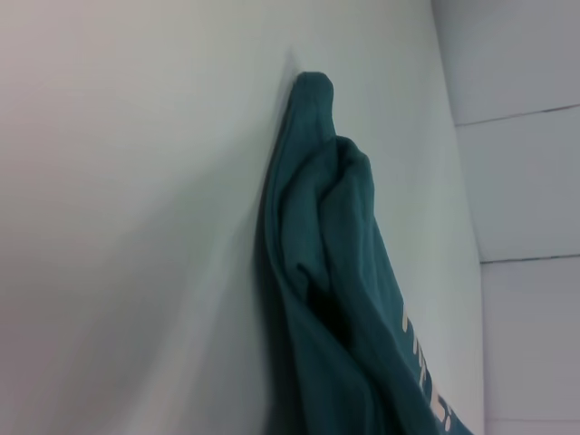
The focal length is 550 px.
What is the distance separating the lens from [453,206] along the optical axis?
91.8cm

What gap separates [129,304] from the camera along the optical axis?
0.157m

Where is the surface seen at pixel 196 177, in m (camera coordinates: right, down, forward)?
(-0.031, -0.016, 0.196)

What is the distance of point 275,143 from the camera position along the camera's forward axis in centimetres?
26.6

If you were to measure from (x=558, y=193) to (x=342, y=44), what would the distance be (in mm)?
855

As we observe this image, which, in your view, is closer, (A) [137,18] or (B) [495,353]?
(A) [137,18]

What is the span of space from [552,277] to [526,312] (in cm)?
9.8

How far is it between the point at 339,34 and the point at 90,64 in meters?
0.273

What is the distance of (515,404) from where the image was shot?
39.87 inches

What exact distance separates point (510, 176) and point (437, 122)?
335 millimetres

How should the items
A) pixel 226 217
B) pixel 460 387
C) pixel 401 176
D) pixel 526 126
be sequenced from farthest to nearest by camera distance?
1. pixel 526 126
2. pixel 460 387
3. pixel 401 176
4. pixel 226 217

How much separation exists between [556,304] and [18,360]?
1.172 meters

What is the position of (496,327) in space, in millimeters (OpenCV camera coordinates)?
(434, 219, 1138)

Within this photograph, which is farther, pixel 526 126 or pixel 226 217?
pixel 526 126

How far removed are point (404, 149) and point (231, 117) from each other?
38.7cm

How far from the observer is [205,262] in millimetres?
195

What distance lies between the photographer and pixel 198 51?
0.686 ft

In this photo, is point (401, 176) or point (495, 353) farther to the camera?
point (495, 353)

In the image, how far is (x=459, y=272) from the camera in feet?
2.942

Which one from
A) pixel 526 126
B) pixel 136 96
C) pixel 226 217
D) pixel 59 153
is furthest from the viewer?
pixel 526 126

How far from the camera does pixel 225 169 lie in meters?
0.216

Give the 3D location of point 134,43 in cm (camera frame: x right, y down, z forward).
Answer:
(-4.7, -5.6, 17.4)

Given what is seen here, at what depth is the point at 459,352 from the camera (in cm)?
81.3
